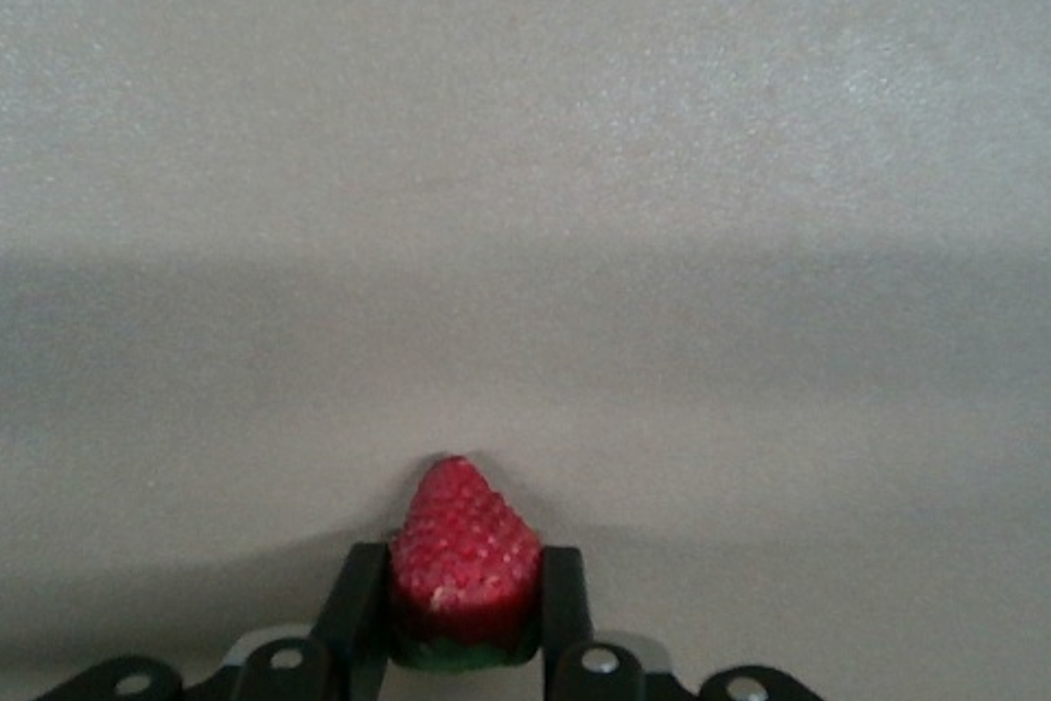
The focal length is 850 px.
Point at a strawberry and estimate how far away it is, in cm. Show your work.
Location: (460, 568)
Edges: (466, 461), (466, 669)
Apparent size = 669 - 461 = 208 px
Physical size ~ 3.6 cm
Depth = focal length * physical size / apparent size = 850 * 3.6 / 208 = 14.7 cm
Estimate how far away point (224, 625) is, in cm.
16.0
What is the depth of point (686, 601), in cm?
17.1
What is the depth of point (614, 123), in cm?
15.9
